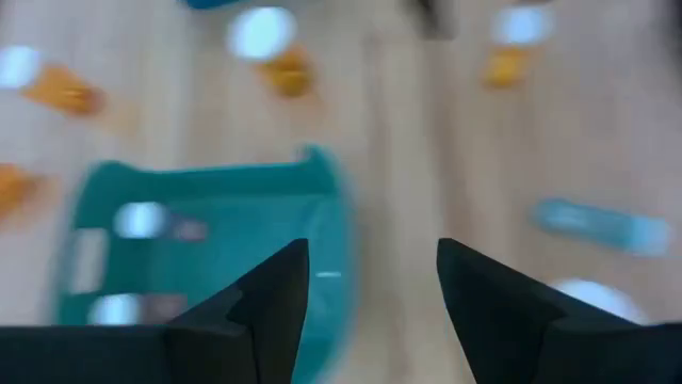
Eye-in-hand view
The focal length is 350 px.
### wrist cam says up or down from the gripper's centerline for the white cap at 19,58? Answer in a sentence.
Go up.

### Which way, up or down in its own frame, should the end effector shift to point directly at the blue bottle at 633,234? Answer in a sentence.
Move down.

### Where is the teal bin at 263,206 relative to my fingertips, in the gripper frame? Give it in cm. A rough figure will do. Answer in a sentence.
Move 8 cm left, 5 cm down and 18 cm forward.

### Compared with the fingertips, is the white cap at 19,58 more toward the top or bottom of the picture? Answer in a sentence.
The white cap at 19,58 is closer to the top edge than the fingertips.

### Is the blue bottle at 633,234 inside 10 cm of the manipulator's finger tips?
nope

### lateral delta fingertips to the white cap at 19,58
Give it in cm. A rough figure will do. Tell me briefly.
30 cm left, roughly.

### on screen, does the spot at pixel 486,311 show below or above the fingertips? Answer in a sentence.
The spot at pixel 486,311 appears below the fingertips in the picture.

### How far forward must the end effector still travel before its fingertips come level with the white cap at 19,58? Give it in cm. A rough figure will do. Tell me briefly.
23 cm in the pointing direction.

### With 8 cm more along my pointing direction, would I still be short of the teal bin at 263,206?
yep

